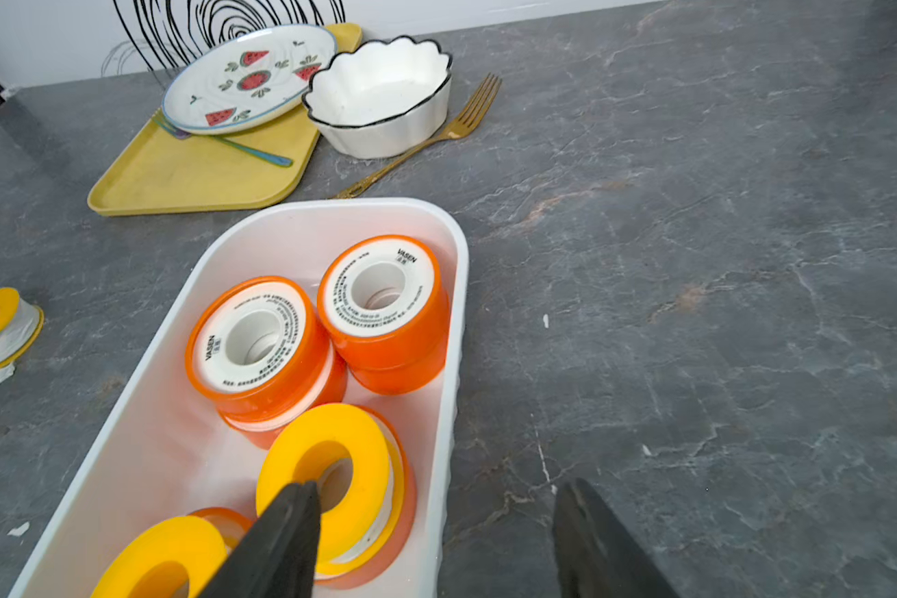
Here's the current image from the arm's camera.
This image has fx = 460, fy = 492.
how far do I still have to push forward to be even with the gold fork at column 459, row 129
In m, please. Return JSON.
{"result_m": 0.354}

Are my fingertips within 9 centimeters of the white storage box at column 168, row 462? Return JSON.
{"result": false}

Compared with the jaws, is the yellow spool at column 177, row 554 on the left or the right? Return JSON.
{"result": "left"}

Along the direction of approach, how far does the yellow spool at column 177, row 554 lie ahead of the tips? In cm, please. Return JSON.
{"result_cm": 5.1}

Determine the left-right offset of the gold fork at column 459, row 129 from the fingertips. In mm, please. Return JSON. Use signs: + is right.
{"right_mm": 19}

